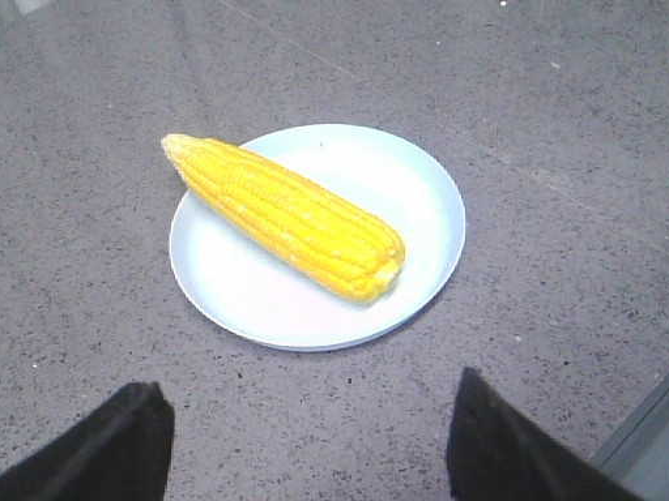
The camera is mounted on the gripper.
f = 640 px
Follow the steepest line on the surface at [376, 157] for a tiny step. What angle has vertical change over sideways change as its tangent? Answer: 36°
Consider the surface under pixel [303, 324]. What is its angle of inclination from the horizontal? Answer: 6°
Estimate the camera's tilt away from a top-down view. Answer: 41°
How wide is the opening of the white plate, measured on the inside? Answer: 0.176 m
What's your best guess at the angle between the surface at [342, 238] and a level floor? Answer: 7°
